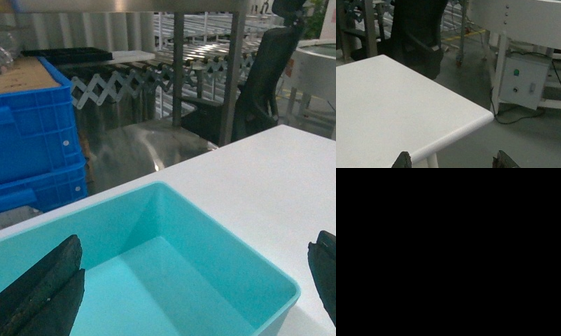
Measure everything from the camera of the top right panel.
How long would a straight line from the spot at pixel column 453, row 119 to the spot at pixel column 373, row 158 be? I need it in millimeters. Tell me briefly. It comes to 201 mm.
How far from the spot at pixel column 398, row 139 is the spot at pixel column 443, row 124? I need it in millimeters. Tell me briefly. I'd say 107 mm.
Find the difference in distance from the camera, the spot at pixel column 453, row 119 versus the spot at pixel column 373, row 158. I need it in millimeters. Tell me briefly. 125 mm behind.
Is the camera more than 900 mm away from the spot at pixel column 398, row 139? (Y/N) N
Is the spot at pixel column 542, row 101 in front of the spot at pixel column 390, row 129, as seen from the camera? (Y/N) N
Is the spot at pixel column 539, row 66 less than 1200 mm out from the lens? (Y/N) N
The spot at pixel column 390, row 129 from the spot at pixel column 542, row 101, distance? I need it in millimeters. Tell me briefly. I get 1527 mm.
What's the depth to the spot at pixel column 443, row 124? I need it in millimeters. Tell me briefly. I'd say 578 mm.
